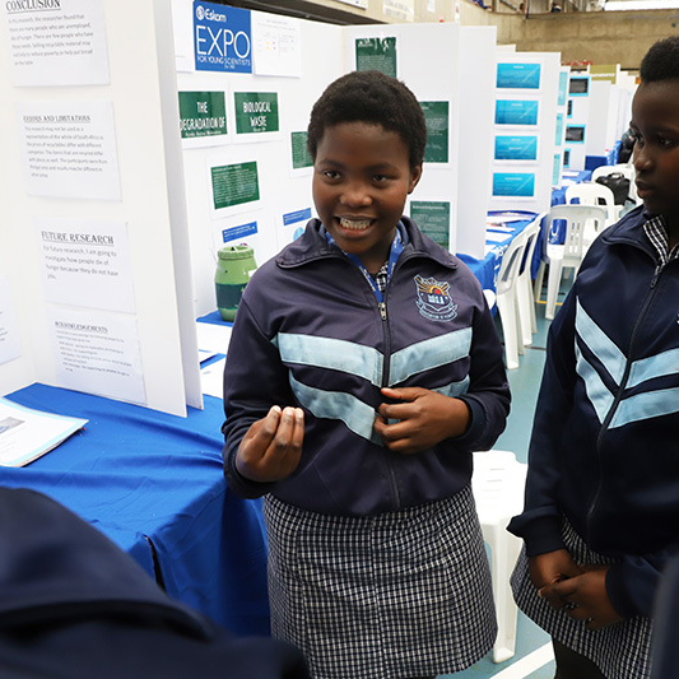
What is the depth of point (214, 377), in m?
1.729
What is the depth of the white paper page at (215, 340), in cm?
206.4
